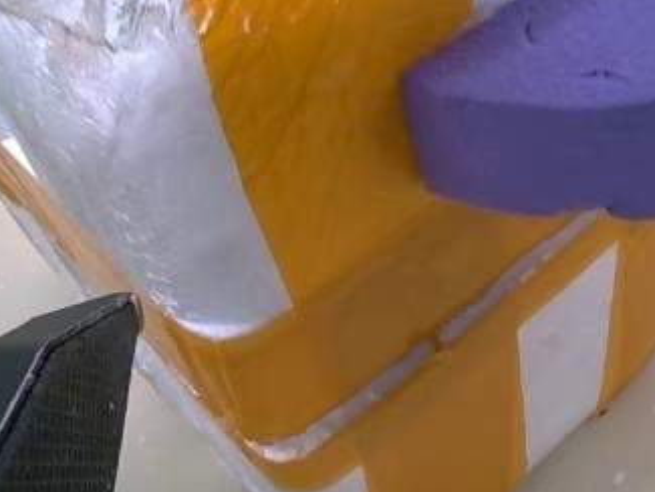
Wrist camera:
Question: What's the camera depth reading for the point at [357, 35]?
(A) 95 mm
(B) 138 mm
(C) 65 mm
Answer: A

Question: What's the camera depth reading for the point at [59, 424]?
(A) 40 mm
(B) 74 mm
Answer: B

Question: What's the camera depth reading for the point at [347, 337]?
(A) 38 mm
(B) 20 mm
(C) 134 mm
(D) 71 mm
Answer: C

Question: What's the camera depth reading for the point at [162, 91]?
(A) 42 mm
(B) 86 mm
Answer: B

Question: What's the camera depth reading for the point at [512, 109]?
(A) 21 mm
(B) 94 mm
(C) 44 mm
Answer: B

